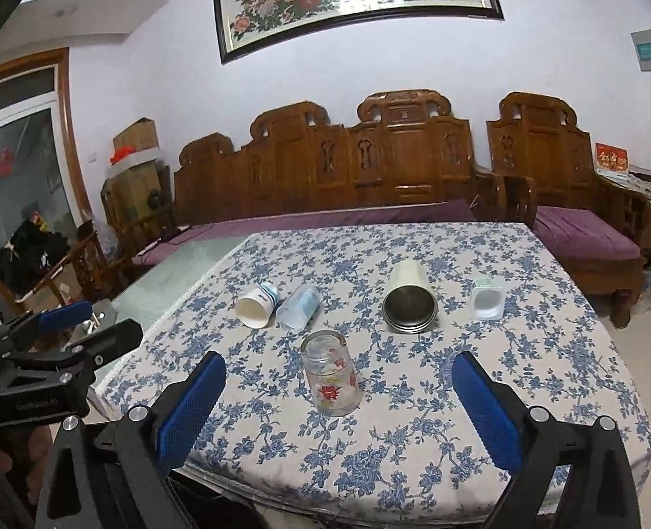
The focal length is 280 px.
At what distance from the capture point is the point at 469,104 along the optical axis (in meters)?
1.21

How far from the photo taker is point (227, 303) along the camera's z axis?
0.64 meters

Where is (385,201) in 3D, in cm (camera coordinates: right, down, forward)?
(33.0, -35.4, 150.3)

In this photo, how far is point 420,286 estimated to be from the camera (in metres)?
0.41

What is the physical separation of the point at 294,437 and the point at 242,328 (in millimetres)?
279

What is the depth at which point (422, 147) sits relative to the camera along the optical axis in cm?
136.0

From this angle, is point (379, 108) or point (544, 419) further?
point (379, 108)

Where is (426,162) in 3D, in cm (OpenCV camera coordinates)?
(53.8, -56.0, 137.5)

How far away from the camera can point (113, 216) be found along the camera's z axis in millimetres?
1720

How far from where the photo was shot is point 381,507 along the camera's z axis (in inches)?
8.34

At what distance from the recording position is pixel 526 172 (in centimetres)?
118.9

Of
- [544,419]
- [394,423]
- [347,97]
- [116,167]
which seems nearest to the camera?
[544,419]

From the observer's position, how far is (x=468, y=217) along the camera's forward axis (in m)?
1.16

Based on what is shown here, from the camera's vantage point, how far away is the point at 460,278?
1.815ft

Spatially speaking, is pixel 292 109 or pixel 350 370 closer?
pixel 350 370

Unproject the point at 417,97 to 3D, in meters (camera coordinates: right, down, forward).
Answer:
(0.487, -0.920, 1.275)

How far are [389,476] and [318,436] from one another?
10.4 centimetres

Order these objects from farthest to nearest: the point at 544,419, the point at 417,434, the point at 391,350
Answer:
1. the point at 391,350
2. the point at 417,434
3. the point at 544,419

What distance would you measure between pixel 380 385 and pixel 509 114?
156.8cm

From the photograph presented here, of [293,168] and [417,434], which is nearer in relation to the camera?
[417,434]

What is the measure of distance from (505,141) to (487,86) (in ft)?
1.10

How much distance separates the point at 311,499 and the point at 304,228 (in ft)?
4.07

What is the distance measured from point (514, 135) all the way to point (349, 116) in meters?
0.96
